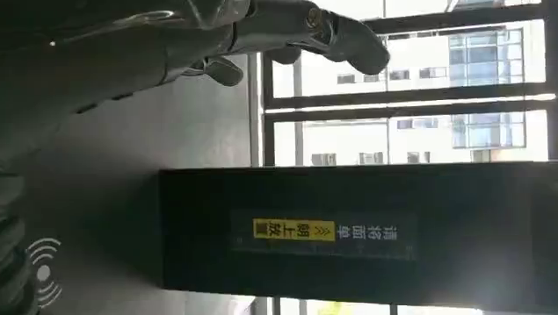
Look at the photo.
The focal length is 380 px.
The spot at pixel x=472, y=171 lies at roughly 14.0in from the camera.
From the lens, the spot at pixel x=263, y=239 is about 16.7in away.
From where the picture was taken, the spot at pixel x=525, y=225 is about 13.5in away.
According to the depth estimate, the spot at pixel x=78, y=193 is 13.9in from the camera.
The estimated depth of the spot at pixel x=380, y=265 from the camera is 15.2in.
